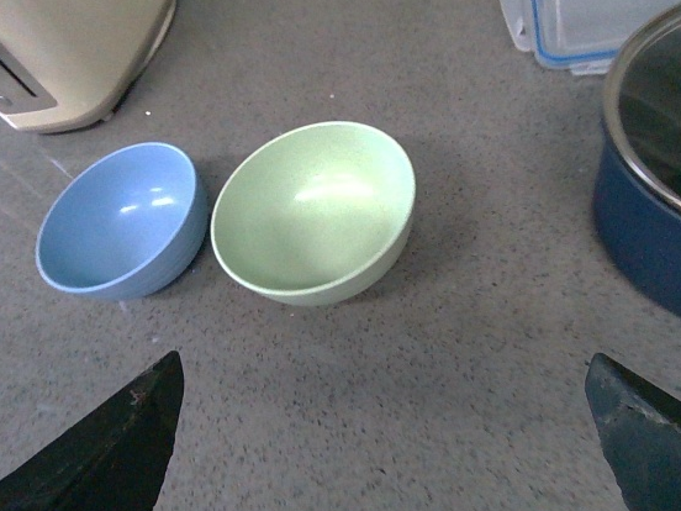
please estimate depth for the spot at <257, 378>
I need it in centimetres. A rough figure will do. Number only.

31

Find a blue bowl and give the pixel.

<122, 220>

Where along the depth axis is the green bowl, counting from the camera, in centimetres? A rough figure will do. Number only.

35

